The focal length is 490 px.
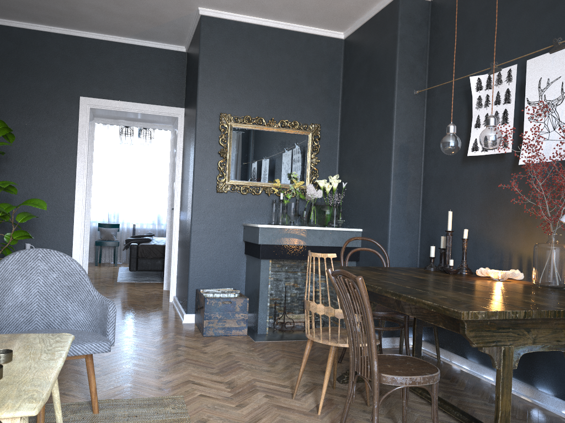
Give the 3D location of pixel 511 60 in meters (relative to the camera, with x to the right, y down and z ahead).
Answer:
(1.45, -1.01, 3.10)

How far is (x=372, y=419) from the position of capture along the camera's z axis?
1994 mm

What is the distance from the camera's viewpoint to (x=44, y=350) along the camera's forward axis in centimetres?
162

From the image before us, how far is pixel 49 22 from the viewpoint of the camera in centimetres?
518

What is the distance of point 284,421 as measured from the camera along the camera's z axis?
247cm

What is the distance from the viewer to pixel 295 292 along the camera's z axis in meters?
4.95

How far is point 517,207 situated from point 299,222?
7.53 ft

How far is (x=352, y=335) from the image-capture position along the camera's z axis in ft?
7.12

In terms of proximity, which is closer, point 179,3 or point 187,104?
point 179,3

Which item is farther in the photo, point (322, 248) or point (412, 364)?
point (322, 248)

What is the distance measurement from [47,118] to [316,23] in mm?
3052

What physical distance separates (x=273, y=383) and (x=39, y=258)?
5.05 feet

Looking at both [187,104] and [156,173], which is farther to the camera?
[156,173]

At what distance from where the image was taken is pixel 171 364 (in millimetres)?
3318

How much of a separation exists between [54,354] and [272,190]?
3429mm

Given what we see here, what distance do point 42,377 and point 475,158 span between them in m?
3.13

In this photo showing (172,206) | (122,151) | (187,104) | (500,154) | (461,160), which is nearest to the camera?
(500,154)

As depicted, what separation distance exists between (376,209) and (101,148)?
7123 mm

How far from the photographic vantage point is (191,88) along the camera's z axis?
17.0ft

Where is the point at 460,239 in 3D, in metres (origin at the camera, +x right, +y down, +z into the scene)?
(1.33, 0.15, 3.66)

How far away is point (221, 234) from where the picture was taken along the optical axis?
4.76 m

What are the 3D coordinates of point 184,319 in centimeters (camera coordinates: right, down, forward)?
(-93, 95, 464)

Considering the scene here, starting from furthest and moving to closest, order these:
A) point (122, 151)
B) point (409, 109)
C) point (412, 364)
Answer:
point (122, 151) > point (409, 109) > point (412, 364)
